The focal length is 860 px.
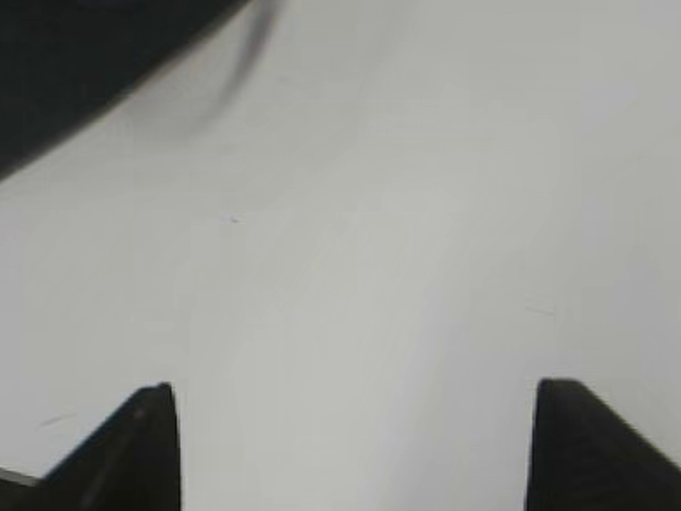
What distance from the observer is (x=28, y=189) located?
1.410 ft

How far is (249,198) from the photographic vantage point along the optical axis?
0.421m

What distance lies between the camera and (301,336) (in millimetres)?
376

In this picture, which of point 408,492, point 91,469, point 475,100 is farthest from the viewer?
point 475,100

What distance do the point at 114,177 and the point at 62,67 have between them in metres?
0.057

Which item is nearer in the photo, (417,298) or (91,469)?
(91,469)

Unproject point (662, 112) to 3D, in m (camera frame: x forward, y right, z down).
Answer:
(0.441, 0.166, -0.073)

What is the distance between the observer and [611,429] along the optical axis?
10.1cm

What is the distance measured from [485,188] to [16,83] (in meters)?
0.227

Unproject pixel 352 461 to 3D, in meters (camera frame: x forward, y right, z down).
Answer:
(0.342, 0.005, 0.082)

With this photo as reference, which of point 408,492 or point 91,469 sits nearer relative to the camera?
point 91,469

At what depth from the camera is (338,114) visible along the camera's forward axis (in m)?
0.451

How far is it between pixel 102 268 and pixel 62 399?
6.6cm

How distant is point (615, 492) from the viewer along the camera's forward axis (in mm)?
88

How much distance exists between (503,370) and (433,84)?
0.172 meters

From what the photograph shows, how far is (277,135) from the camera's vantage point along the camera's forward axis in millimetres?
444

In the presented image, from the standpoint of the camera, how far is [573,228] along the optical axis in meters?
0.402

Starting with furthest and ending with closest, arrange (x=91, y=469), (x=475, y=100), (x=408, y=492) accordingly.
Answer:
(x=475, y=100)
(x=408, y=492)
(x=91, y=469)

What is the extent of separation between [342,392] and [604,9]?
0.915ft

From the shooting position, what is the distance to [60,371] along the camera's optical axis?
0.371 meters

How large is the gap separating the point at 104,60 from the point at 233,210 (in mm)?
103

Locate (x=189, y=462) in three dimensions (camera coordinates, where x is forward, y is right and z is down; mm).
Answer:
(345, -60, 83)
